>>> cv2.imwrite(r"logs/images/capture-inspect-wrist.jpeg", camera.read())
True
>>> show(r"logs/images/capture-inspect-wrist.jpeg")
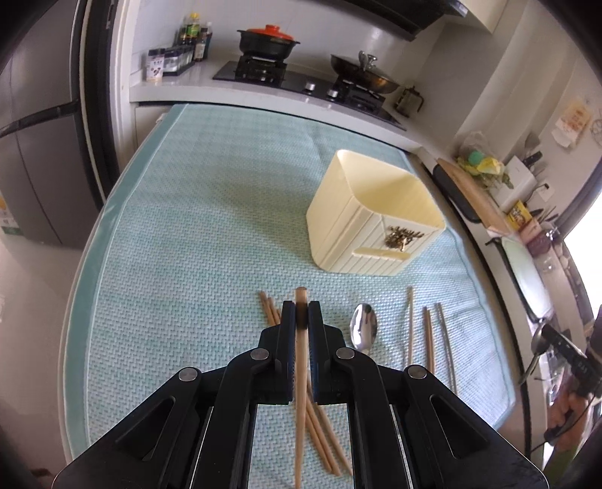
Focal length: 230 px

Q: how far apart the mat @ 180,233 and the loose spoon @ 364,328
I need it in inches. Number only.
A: 10.9
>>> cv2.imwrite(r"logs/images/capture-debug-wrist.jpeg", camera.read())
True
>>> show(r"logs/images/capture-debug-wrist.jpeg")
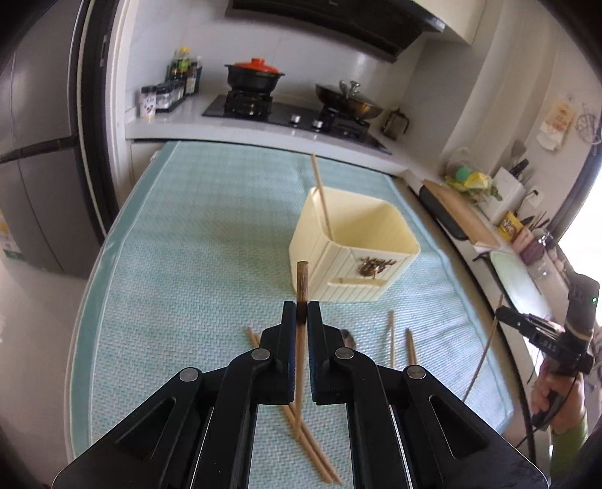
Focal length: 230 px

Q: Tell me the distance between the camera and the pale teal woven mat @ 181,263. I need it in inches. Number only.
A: 13.1
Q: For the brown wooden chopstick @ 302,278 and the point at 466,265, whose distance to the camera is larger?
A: point at 466,265
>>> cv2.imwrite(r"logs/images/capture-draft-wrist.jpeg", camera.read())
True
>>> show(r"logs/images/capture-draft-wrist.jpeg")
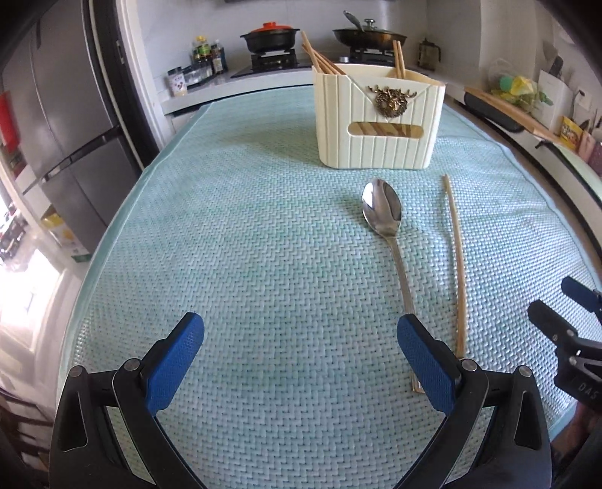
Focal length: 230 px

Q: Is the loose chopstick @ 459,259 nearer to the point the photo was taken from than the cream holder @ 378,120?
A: Yes
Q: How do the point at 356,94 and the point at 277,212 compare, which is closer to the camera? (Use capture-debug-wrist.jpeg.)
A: point at 277,212
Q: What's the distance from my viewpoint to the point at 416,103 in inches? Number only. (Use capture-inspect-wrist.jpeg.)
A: 38.6
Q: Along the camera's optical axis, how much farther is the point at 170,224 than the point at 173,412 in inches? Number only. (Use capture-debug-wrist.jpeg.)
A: 13.0
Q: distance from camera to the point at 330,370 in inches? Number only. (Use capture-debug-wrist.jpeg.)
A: 3.0
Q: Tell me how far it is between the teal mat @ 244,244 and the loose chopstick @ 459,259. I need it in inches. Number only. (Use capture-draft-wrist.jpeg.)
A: 8.2
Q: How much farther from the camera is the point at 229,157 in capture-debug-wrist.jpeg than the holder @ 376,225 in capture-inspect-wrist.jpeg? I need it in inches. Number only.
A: 13.4
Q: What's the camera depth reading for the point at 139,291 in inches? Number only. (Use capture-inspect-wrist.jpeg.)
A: 9.0
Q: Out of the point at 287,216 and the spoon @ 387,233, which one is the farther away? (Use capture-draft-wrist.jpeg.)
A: point at 287,216
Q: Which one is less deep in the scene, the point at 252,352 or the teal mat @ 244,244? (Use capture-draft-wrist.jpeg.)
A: point at 252,352
